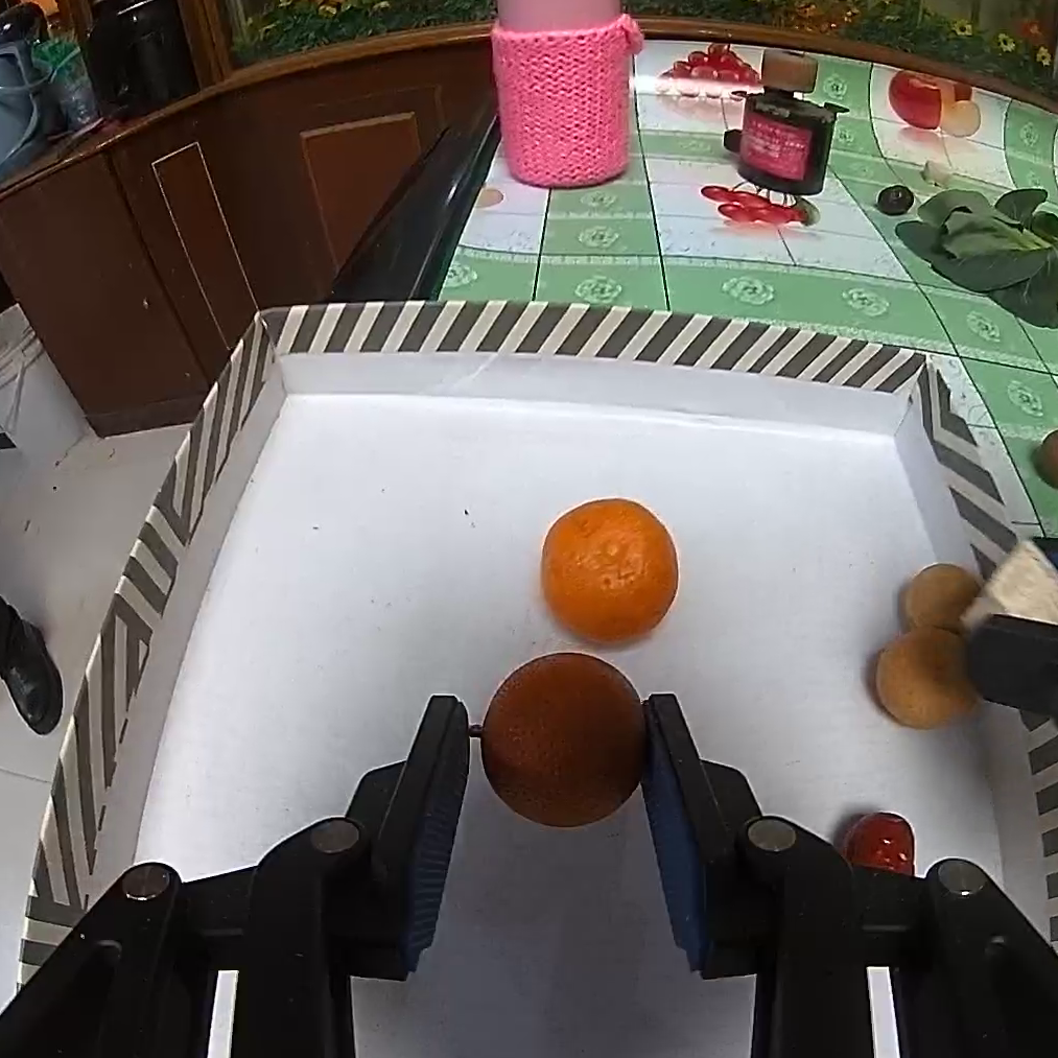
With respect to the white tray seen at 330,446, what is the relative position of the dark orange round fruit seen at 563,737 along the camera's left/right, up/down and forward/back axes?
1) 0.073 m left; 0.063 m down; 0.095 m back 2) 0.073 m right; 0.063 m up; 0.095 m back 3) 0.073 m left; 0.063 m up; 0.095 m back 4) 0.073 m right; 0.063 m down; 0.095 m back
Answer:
4
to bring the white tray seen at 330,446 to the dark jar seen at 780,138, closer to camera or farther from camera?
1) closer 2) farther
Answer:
2
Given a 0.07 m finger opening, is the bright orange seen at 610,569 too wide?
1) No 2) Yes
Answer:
1
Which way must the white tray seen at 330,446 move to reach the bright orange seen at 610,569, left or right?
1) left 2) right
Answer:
2
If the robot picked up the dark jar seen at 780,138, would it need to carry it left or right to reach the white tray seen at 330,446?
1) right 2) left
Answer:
2
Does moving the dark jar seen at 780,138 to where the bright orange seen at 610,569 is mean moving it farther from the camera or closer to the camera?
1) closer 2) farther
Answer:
1
